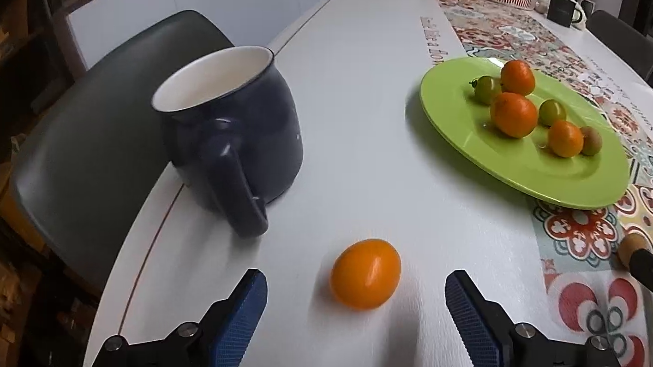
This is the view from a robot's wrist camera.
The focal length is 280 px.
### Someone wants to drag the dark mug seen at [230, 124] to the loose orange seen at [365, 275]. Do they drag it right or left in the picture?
Right.

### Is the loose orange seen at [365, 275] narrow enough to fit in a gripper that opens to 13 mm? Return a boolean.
False

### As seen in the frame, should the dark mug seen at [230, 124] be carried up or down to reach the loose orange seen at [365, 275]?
Down.

